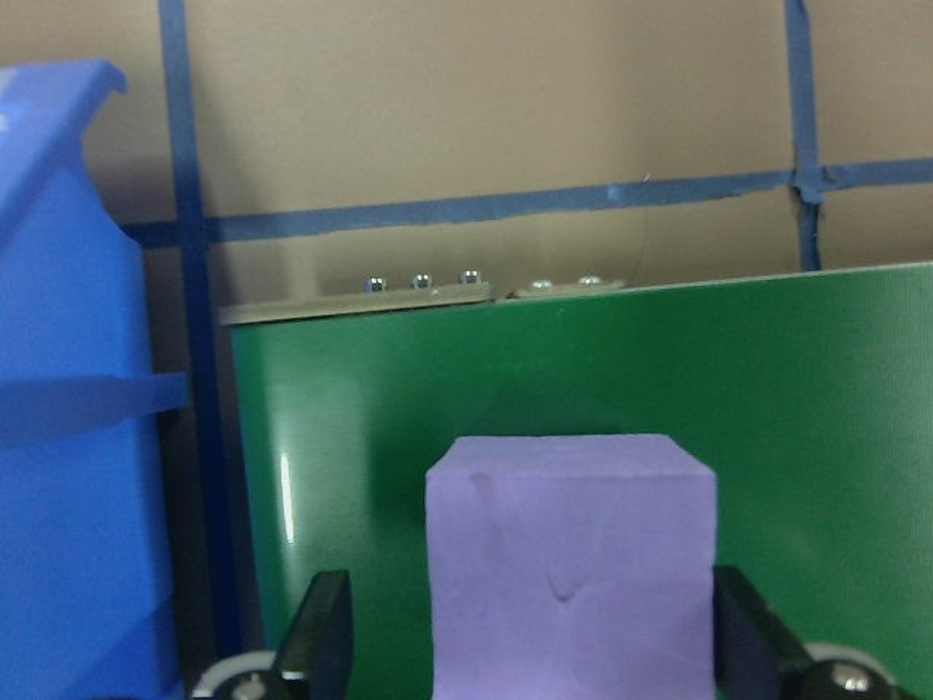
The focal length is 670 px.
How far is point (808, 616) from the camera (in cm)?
20.1
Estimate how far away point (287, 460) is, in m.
0.20
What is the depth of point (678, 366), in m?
0.20
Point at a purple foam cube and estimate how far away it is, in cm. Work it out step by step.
Position in the image: (572, 546)
Opposite edges: (429, 567), (710, 567)
Span in the image = 710 − 429 = 281 px
Real span ≈ 6.1 cm
Distance from the camera = focal length × real span ÷ span in the image = 670 × 6.1 ÷ 281 = 14.5 cm
